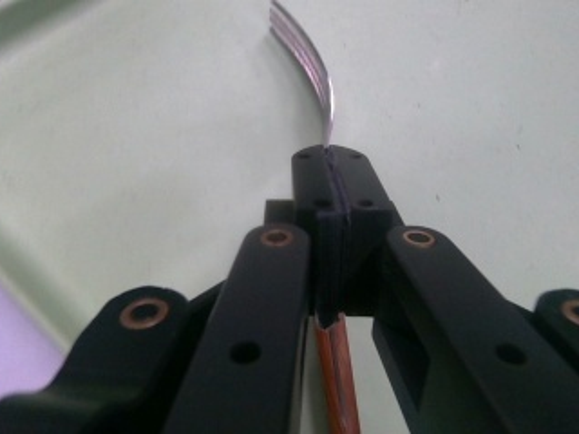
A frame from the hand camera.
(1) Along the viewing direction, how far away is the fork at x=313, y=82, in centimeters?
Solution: roughly 15.3 cm
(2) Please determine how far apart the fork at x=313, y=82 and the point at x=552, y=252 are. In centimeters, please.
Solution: roughly 12.6 cm
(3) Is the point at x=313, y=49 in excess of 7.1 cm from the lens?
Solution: yep
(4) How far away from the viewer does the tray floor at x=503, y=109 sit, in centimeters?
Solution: roughly 17.2 cm
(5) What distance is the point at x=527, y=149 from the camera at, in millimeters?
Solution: roughly 171 mm
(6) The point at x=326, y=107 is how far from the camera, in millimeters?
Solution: roughly 153 mm
